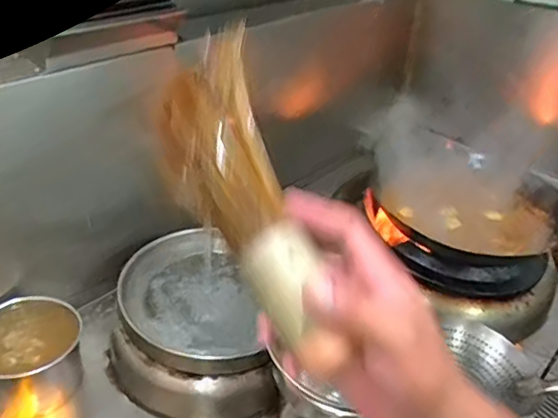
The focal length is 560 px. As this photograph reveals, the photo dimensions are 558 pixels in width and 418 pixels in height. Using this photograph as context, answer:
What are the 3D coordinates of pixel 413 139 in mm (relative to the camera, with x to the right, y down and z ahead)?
(270, -140, 1125)

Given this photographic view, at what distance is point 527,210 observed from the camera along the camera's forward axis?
1.151m

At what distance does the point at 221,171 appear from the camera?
0.385 meters

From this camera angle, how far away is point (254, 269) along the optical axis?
1.220 feet

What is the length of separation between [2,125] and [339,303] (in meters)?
0.871

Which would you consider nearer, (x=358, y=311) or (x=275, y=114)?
(x=358, y=311)

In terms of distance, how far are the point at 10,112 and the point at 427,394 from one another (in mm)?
916

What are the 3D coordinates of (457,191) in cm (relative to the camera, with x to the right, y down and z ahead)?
(36.2, -3.6, 113.7)

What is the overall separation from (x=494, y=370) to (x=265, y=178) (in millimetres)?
833

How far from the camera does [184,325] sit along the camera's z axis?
0.920 meters

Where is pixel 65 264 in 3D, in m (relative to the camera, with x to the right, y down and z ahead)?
(-0.411, 0.107, 1.075)

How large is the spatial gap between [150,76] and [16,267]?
0.434m

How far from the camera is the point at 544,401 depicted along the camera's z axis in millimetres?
967

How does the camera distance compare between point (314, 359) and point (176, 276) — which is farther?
point (176, 276)

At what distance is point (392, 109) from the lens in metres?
1.142

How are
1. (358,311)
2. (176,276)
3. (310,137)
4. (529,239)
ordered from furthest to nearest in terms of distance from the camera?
1. (310,137)
2. (529,239)
3. (176,276)
4. (358,311)

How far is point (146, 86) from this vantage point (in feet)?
3.372

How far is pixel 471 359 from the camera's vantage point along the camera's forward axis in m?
1.056

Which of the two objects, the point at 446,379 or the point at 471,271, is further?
the point at 471,271

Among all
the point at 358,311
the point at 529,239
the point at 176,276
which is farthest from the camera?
the point at 529,239

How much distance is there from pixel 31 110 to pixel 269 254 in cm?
80.3

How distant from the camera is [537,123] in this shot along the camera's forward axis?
4.947 feet

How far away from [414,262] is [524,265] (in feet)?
0.685
